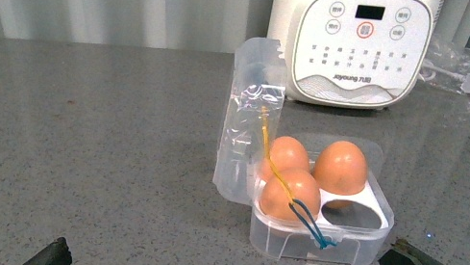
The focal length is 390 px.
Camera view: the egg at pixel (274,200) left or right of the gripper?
right
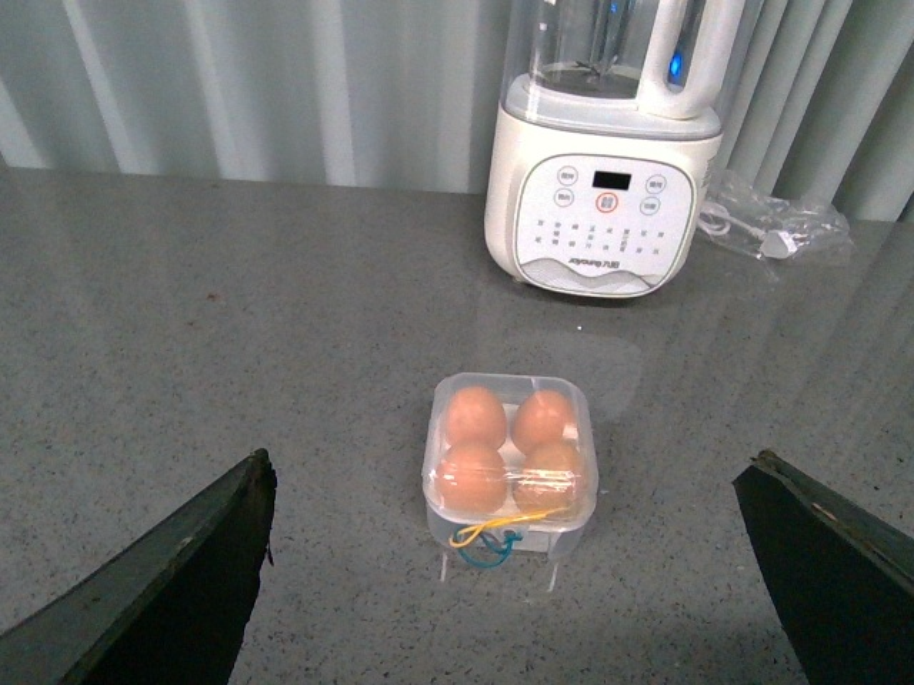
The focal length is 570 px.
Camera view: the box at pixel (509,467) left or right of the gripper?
right
